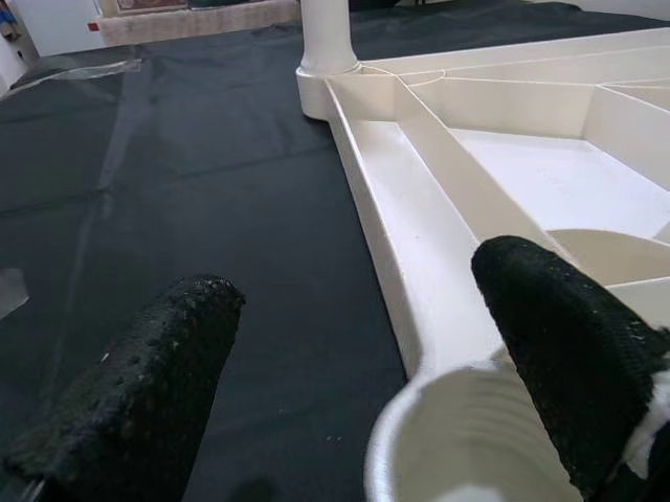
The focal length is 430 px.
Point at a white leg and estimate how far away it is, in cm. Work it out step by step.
Position in the image: (329, 52)
Endpoints: (303, 59), (356, 59)
Size in pixels = 356 - 303 = 53 px
Physical size ≈ 4.6 cm
Distance from the camera = focal length · physical size / size in pixels = 430 · 4.6 / 53 = 37.3 cm
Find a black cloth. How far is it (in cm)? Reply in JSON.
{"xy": [173, 169], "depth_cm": 33.6}
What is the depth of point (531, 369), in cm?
8.3
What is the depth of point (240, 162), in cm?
33.7
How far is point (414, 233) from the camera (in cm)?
22.7
